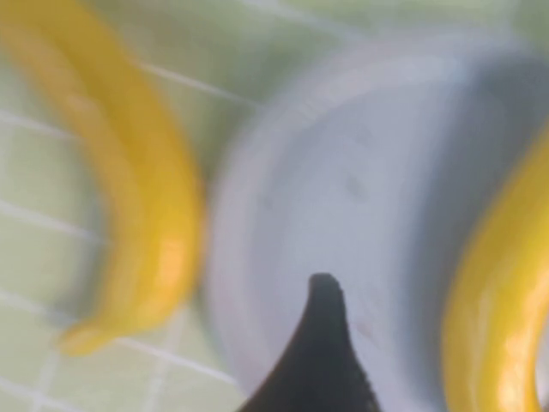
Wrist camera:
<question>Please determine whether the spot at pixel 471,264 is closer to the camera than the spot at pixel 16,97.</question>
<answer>Yes</answer>
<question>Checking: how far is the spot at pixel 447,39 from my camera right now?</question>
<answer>~211 millimetres</answer>
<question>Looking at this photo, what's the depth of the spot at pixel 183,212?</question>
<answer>~201 millimetres</answer>
